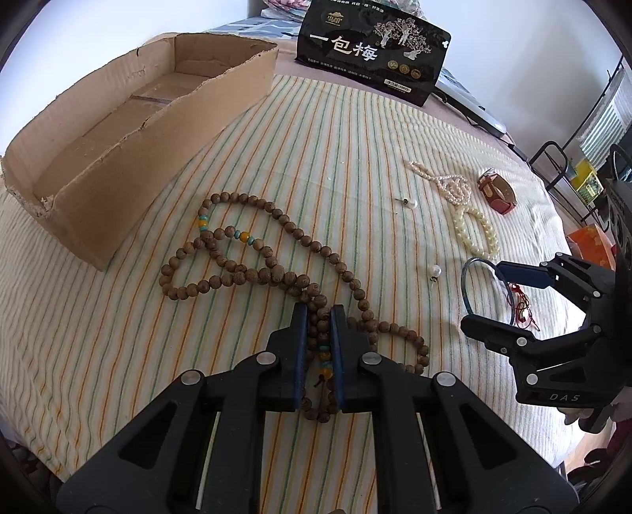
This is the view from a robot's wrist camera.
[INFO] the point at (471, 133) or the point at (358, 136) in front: the point at (358, 136)
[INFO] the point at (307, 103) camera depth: 23.7 centimetres
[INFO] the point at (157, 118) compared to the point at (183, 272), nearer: the point at (157, 118)
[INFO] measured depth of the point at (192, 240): 13.2 centimetres
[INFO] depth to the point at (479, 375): 12.8 centimetres
